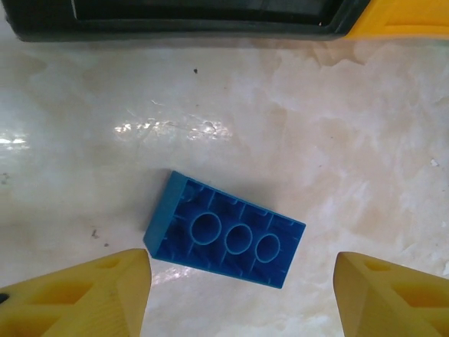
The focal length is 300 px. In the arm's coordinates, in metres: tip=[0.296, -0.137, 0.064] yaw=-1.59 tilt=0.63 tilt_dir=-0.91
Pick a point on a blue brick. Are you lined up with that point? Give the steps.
Blue brick: at (204, 229)
Going straight down, the gripper lands at: (208, 238)
Gap right in the picture ~ 0.000 m
Gap up in the picture ~ 0.003 m
Picture right, in the arm's axes = (cos(yaw), sin(yaw)) = (cos(-1.59), sin(-1.59)) = (-0.019, -1.000)
Picture up, in the arm's axes = (-sin(yaw), cos(yaw)) = (1.000, -0.019)
Move = gap right * picture right + gap up * picture up = 0.000 * (-0.019, -1.000) + 0.003 * (1.000, -0.019) = (0.003, 0.000) m
Target = tip + move = (0.296, -0.137) + (0.003, 0.000) = (0.299, -0.137) m
Distance to move = sqrt(0.003**2 + 0.000**2) = 0.003 m
Lined up (within 0.02 m)? 0.003 < 0.02, so yes
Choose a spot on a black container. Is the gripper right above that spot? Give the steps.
Black container: at (51, 4)
Going straight down, the gripper lands at: (208, 238)
Gap right in the picture ~ -0.049 m
Gap up in the picture ~ 0.073 m
Picture right, in the arm's axes = (cos(yaw), sin(yaw)) = (cos(-1.59), sin(-1.59)) = (-0.019, -1.000)
Picture up, in the arm's axes = (-sin(yaw), cos(yaw)) = (1.000, -0.019)
Move = gap right * picture right + gap up * picture up = -0.049 * (-0.019, -1.000) + 0.073 * (1.000, -0.019) = (0.074, 0.048) m
Target = tip + move = (0.296, -0.137) + (0.074, 0.048) = (0.370, -0.089) m
Distance to move = sqrt(0.074**2 + 0.048**2) = 0.088 m
Lined up (within 0.02 m)? 0.088 >= 0.02, so no
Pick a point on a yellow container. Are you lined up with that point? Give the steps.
Yellow container: at (427, 5)
Going straight down, the gripper lands at: (208, 238)
Gap right in the picture ~ 0.100 m
Gap up in the picture ~ 0.102 m
Picture right, in the arm's axes = (cos(yaw), sin(yaw)) = (cos(-1.59), sin(-1.59)) = (-0.019, -1.000)
Picture up, in the arm's axes = (-sin(yaw), cos(yaw)) = (1.000, -0.019)
Move = gap right * picture right + gap up * picture up = 0.100 * (-0.019, -1.000) + 0.102 * (1.000, -0.019) = (0.100, -0.102) m
Target = tip + move = (0.296, -0.137) + (0.100, -0.102) = (0.396, -0.239) m
Distance to move = sqrt(0.100**2 + (-0.102)**2) = 0.143 m
Lined up (within 0.02 m)? 0.143 >= 0.02, so no
